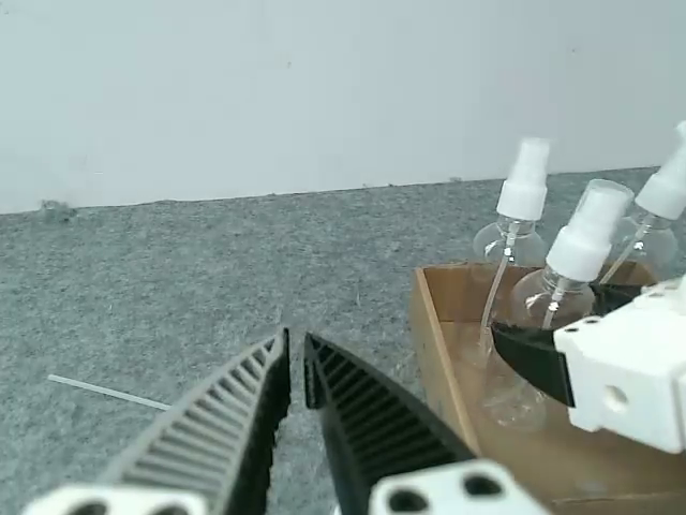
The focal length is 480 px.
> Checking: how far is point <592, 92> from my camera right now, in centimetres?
around 44.8 centimetres
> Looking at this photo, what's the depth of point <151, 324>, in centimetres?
around 31.4 centimetres
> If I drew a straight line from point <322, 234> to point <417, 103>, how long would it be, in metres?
around 0.155 metres
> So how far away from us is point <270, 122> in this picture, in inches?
around 17.0 inches
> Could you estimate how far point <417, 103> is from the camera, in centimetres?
around 43.6 centimetres
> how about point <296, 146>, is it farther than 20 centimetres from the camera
yes
